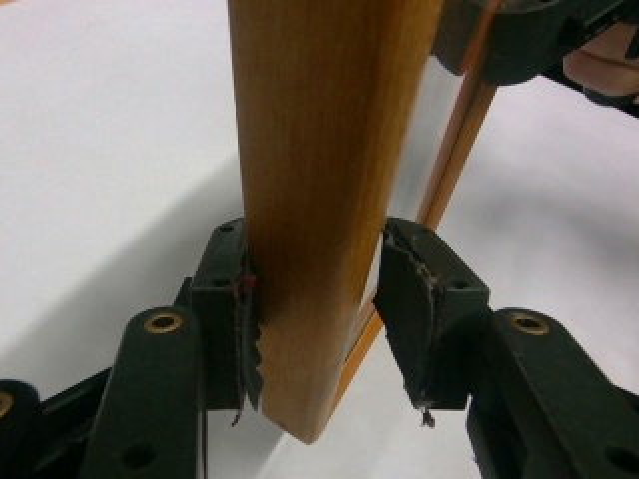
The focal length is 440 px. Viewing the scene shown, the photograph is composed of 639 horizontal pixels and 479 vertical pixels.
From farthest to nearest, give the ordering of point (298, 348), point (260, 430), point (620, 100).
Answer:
point (620, 100)
point (260, 430)
point (298, 348)

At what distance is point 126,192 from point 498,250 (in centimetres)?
22.5

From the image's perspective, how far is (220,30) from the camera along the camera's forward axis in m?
0.369

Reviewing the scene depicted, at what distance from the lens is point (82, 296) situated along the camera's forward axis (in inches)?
7.49

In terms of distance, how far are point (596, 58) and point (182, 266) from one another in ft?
0.691

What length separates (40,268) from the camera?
193 millimetres

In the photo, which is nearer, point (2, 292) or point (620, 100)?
point (2, 292)

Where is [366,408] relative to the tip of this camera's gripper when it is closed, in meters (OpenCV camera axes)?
(0.021, 0.073, 0.082)

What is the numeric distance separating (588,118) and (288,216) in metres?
0.437

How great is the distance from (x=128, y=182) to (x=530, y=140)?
31.3 centimetres

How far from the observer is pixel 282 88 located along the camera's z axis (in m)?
0.061

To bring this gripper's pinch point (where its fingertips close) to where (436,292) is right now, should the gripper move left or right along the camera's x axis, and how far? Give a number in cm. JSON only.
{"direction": "right", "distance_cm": 2.0}

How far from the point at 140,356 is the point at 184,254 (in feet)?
0.540

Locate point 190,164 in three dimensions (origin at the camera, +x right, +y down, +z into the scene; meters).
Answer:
(-0.079, -0.046, 0.259)

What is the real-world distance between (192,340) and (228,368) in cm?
1.5

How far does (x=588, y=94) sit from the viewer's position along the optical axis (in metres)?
0.223

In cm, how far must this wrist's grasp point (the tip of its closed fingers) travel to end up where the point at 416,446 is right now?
12.3

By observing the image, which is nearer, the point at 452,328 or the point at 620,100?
the point at 452,328

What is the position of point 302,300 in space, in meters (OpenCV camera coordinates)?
(-0.004, 0.012, 0.085)

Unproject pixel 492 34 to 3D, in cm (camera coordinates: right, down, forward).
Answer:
(4.7, -5.6, 12.3)

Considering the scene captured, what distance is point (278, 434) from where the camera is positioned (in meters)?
0.177

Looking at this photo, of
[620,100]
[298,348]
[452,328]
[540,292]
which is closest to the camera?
[452,328]

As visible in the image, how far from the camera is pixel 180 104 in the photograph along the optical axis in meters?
0.293

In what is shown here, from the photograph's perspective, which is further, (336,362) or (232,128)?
(232,128)

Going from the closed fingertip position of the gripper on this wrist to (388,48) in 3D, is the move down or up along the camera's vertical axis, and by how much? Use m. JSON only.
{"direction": "up", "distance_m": 0.025}

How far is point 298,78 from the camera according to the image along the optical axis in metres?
0.059

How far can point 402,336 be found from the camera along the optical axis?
8.5 cm
